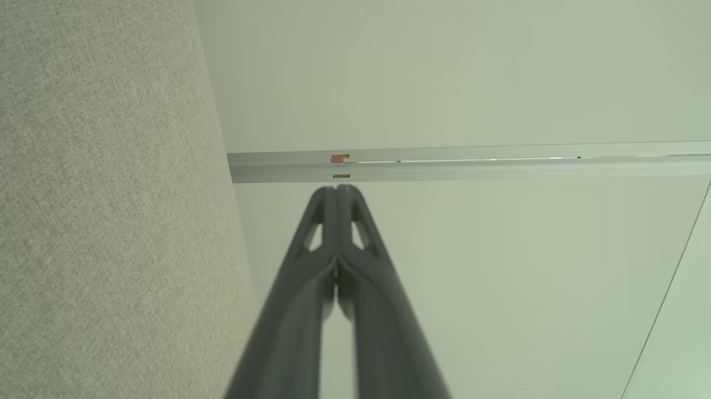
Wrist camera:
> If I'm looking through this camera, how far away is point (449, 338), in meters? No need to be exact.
The camera is 0.99 meters from point (449, 338).
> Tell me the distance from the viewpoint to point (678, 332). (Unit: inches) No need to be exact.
Around 38 inches.
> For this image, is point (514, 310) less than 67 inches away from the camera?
yes
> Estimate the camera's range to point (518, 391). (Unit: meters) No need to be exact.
Depth: 1.07 meters.
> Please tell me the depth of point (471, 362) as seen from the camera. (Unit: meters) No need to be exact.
Estimated at 1.02 meters.
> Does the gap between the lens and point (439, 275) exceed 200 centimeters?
no
